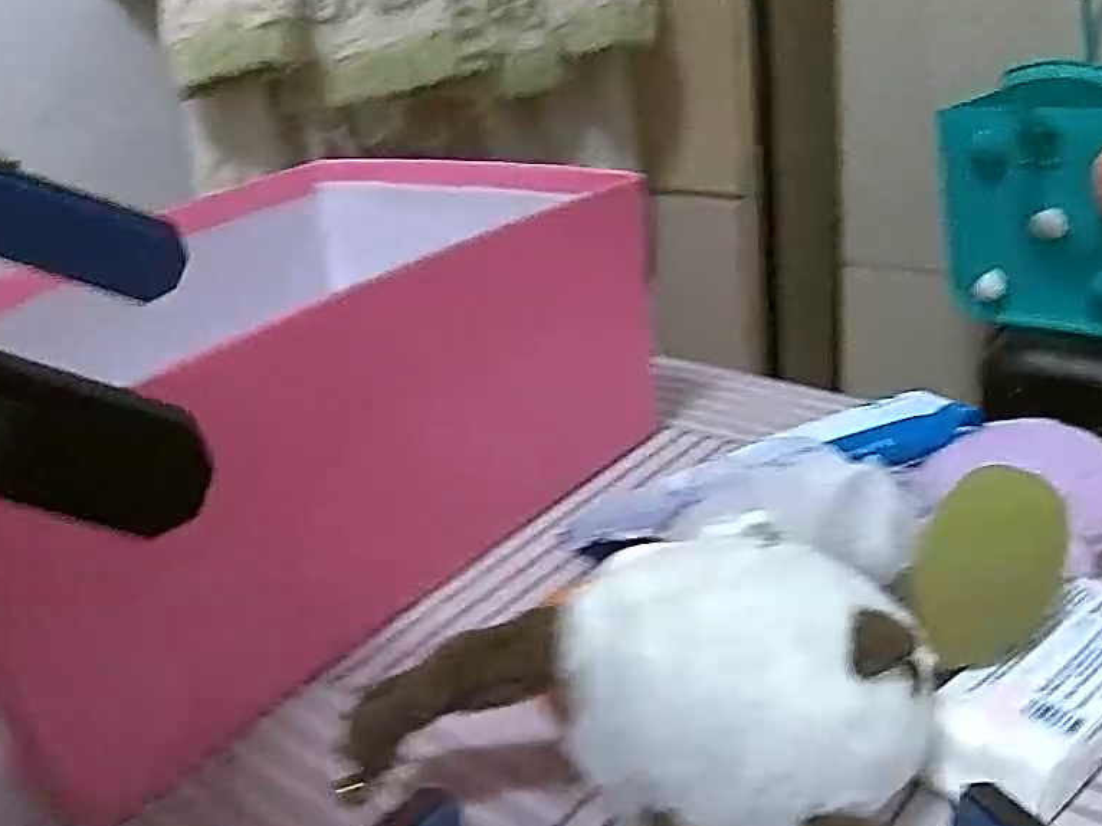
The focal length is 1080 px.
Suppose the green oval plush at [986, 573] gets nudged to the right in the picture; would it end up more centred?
No.

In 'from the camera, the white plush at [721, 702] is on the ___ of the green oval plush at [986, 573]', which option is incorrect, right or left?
Right.

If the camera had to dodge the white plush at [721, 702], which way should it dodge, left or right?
Left.

